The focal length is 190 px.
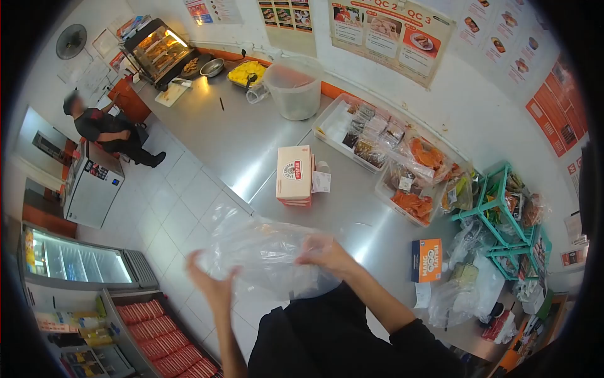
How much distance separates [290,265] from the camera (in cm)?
40.2

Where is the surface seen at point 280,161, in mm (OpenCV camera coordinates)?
(-61, -95, 641)

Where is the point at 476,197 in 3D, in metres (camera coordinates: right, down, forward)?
(0.740, 0.030, 0.549)

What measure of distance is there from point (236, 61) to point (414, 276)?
161.0 cm

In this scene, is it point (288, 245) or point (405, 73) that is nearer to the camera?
point (288, 245)

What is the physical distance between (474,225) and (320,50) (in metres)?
1.000

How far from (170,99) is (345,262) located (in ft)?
5.121

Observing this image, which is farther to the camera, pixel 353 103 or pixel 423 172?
pixel 353 103

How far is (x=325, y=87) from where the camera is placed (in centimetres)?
91.6

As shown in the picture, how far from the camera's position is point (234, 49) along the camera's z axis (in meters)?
0.952

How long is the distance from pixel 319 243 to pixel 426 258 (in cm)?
50.7

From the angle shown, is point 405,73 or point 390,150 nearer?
point 405,73

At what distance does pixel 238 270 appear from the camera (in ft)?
1.251

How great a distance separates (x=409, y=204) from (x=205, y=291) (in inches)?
29.92

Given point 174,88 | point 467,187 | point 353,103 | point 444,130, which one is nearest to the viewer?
point 467,187

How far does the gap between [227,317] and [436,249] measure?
742 mm

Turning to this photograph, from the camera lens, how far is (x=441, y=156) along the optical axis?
0.675 m

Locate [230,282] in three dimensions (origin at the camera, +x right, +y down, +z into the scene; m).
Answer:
(-0.149, 0.201, 0.373)

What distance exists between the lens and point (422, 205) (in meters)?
0.669

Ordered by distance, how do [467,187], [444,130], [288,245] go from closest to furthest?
[288,245] < [467,187] < [444,130]

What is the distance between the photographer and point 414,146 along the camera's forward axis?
2.347 feet

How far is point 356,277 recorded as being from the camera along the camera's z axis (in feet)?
1.172

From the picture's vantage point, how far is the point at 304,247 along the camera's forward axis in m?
0.390
